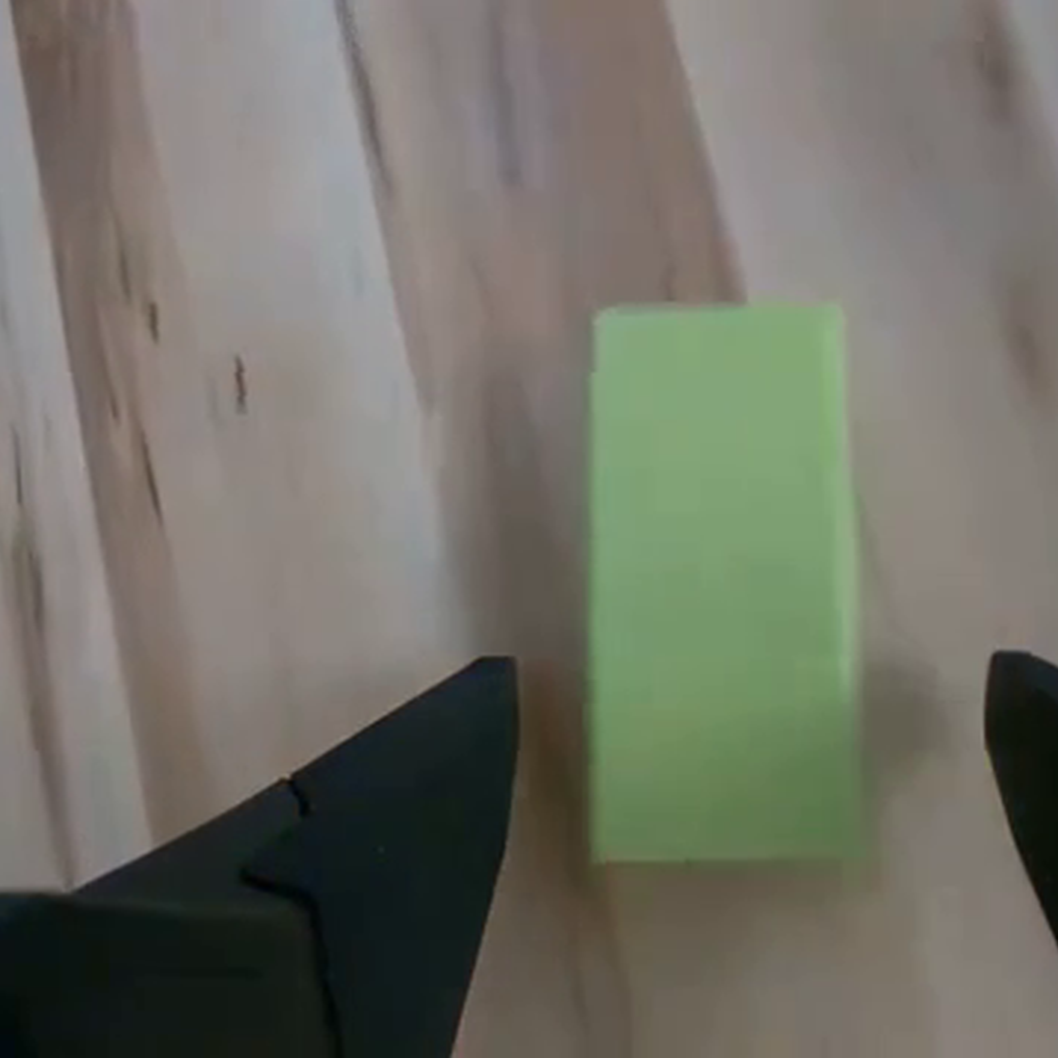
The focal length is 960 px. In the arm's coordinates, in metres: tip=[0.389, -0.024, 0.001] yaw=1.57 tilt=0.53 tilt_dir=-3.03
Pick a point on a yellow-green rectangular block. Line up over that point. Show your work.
Yellow-green rectangular block: pixel (722, 586)
Spot straight below the gripper: (763, 692)
Offset right in the image: about -0.005 m
Offset up in the image: about 0.011 m
Image right, in the arm's axes = (cos(yaw), sin(yaw)) = (cos(1.57), sin(1.57)) = (0.001, 1.000)
Image up, in the arm's axes = (-sin(yaw), cos(yaw)) = (-1.000, 0.001)
Move = offset right * image right + offset up * image up = -0.005 * (0.001, 1.000) + 0.011 * (-1.000, 0.001) = (-0.011, -0.005) m
Goal = tip + move = (0.389, -0.024) + (-0.011, -0.005) = (0.378, -0.029) m
Length of the move = sqrt((-0.011)^2 + (-0.005)^2) = 0.012 m
Lined up already (within 0.02 m)? 0.012 < 0.02, so yes
